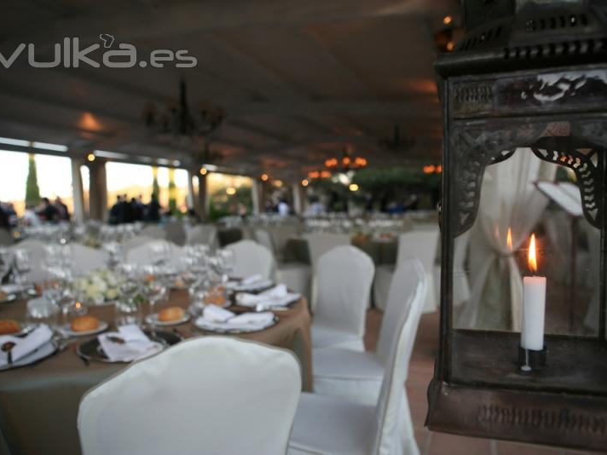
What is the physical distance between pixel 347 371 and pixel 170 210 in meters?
21.0

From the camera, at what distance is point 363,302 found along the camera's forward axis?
9.84ft

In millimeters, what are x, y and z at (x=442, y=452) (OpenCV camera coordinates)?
(710, 1150, 2423)

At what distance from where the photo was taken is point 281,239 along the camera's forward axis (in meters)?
6.89

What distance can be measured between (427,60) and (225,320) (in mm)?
8020

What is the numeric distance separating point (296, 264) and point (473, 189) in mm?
5862

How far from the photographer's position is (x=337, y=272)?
309 cm

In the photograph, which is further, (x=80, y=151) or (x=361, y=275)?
(x=80, y=151)

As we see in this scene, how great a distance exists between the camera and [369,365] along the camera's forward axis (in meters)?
2.49

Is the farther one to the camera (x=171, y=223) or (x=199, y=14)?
(x=171, y=223)

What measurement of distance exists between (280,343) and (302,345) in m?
0.22

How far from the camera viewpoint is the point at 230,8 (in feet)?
19.6

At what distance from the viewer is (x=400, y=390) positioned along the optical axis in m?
1.68

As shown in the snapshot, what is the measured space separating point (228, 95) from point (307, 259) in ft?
24.8

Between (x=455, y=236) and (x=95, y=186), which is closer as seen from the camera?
(x=455, y=236)

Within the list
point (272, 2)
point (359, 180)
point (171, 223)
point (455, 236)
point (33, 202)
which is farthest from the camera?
point (359, 180)

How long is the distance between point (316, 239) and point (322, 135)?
46.0 feet

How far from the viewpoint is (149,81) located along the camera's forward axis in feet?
33.4

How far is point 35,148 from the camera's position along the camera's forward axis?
13673 millimetres

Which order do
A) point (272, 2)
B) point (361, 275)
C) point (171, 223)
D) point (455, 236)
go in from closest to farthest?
point (455, 236) → point (361, 275) → point (272, 2) → point (171, 223)

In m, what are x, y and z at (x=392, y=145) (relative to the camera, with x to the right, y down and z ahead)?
(2.52, -2.33, 13.44)

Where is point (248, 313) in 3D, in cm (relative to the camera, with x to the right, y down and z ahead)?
(-25, 39, 215)

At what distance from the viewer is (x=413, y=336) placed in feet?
5.66
